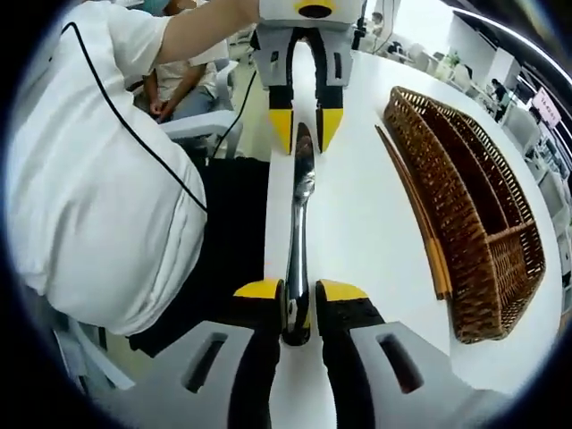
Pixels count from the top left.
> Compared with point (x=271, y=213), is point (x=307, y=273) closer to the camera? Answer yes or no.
yes
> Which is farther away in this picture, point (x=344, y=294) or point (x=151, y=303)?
point (x=151, y=303)
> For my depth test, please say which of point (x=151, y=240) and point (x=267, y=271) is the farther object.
point (x=151, y=240)
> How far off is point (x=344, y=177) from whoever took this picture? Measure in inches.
7.0
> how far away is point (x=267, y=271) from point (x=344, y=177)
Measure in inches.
4.4
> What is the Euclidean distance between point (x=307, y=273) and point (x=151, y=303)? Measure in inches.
7.6
